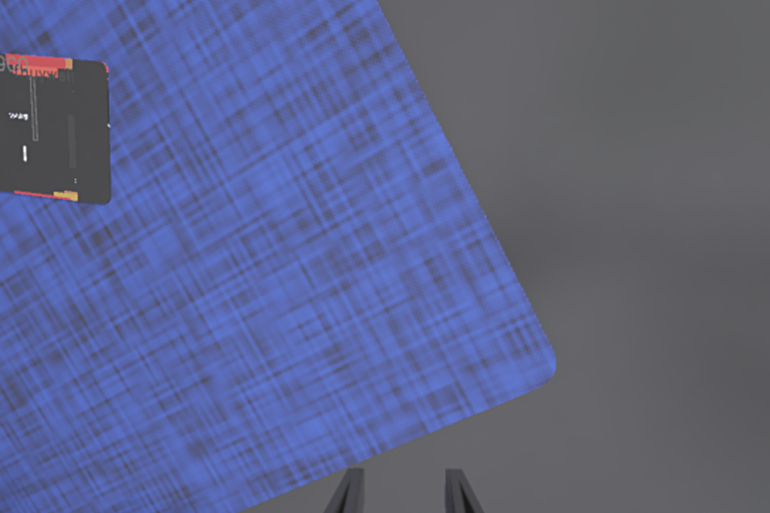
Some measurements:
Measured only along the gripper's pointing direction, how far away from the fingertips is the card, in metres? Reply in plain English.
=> The approach-axis offset between the TCP and the card is 0.131 m.
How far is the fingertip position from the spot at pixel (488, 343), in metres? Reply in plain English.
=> Measured from the fingertips, the spot at pixel (488, 343) is 0.102 m away.
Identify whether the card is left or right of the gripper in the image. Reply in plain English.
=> With the gripper as reference, the card sits to the left.
